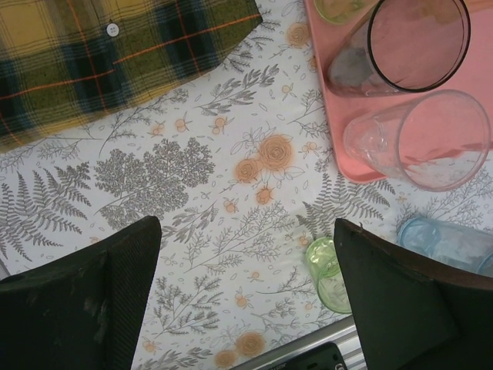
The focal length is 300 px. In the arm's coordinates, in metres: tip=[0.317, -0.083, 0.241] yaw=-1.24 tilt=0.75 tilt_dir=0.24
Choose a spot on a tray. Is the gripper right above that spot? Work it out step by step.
Tray: at (473, 79)
Spot straight below the gripper: (232, 177)
Error right in the picture ≈ 0.307 m
Error up in the picture ≈ 0.124 m
Picture right, in the arm's axes = (cos(yaw), sin(yaw)) = (cos(-1.24), sin(-1.24)) = (0.325, -0.946)
Picture up, in the arm's axes = (-sin(yaw), cos(yaw)) = (0.946, 0.325)
Move = error right × picture right + error up × picture up = 0.307 × (0.325, -0.946) + 0.124 × (0.946, 0.325) = (0.217, -0.250) m
Goal = tip + move = (0.317, -0.083) + (0.217, -0.250) = (0.534, -0.333) m
Length of the move = √(0.217² + (-0.250)²) = 0.331 m
Lined up (within 0.02 m)? 0.331 ≥ 0.02, so no
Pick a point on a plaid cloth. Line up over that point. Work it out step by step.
Plaid cloth: at (67, 73)
Spot straight below the gripper: (232, 177)
Error right in the picture ≈ -0.177 m
Error up in the picture ≈ 0.117 m
Picture right, in the arm's axes = (cos(yaw), sin(yaw)) = (cos(-1.24), sin(-1.24)) = (0.325, -0.946)
Picture up, in the arm's axes = (-sin(yaw), cos(yaw)) = (0.946, 0.325)
Move = error right × picture right + error up × picture up = -0.177 × (0.325, -0.946) + 0.117 × (0.946, 0.325) = (0.053, 0.205) m
Goal = tip + move = (0.317, -0.083) + (0.053, 0.205) = (0.370, 0.122) m
Length of the move = √(0.053² + 0.205²) = 0.212 m
Lined up before the move (within 0.02 m)? 0.212 ≥ 0.02, so no
